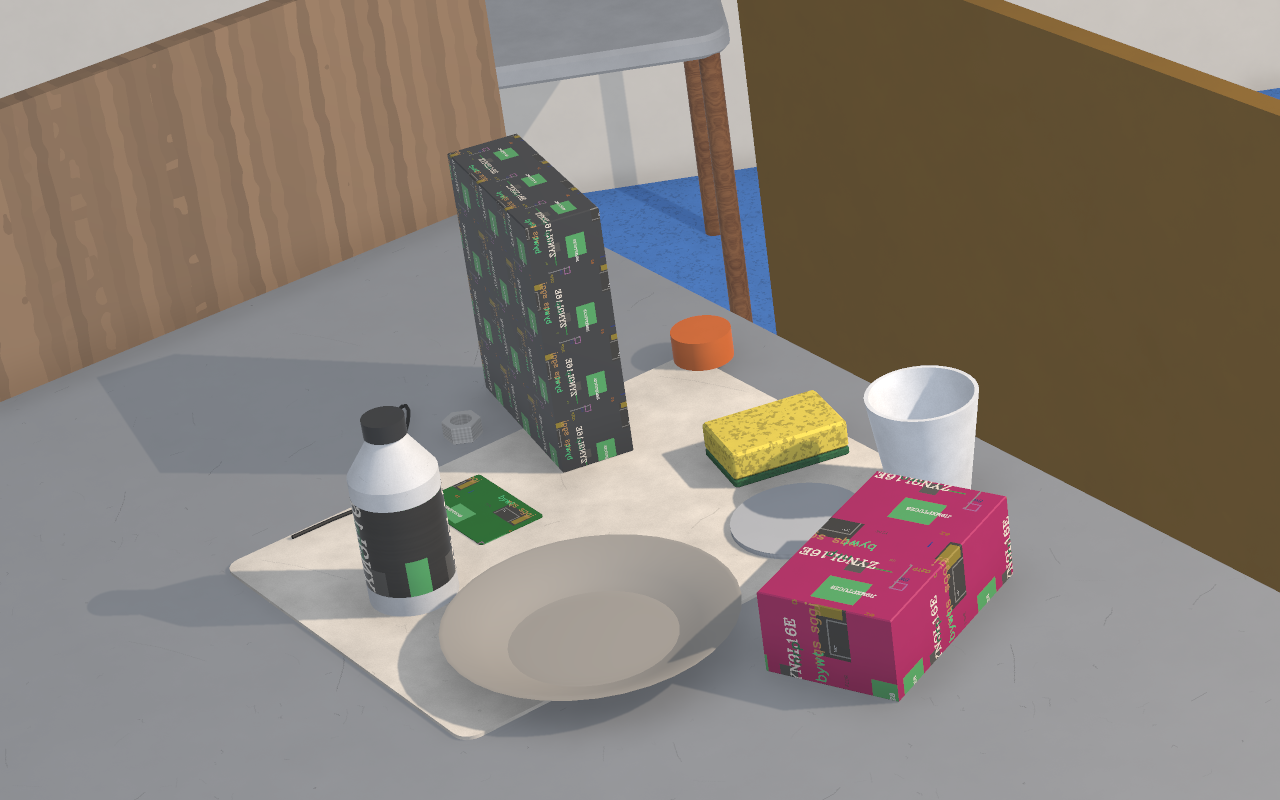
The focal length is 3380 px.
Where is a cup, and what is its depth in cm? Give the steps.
Location: (925, 423)
Edge pixels: (869, 420), (975, 429)
Apparent size = √((975 - 869)² + (429 - 420)²) = 106 px
True size ≈ 7.3 cm
Distance from the camera = focal length · true size / apparent size = 3380 · 7.3 / 106 = 232.8 cm
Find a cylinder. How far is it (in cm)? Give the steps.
Location: (702, 342)
Edge pixels: (672, 346), (732, 339)
Apparent size = √((732 - 672)² + (346 - 339)²) = 60 px
True size ≈ 4.5 cm
Distance from the camera = focal length · true size / apparent size = 3380 · 4.5 / 60 = 253.5 cm
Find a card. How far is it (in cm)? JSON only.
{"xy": [485, 510], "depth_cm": 240.7}
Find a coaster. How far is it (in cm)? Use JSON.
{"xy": [785, 517], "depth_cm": 234.1}
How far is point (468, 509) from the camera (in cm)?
241.2
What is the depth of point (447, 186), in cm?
284.3
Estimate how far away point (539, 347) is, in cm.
240.2
